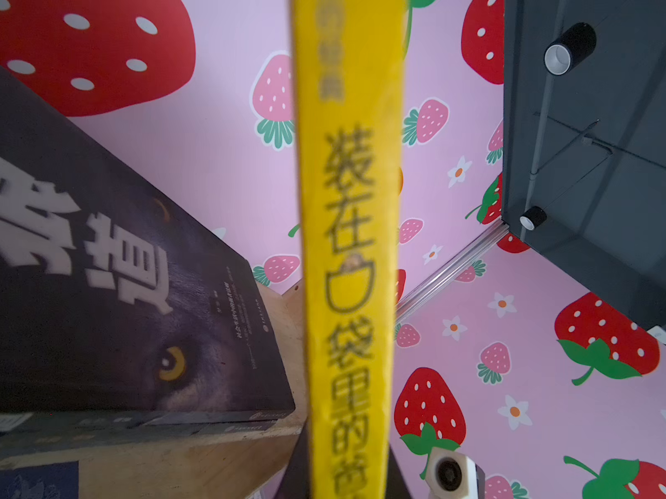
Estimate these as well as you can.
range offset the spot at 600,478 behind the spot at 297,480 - 411 mm.
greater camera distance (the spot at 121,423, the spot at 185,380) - The spot at 185,380.
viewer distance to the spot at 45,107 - 157 mm.
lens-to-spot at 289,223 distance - 452 mm.
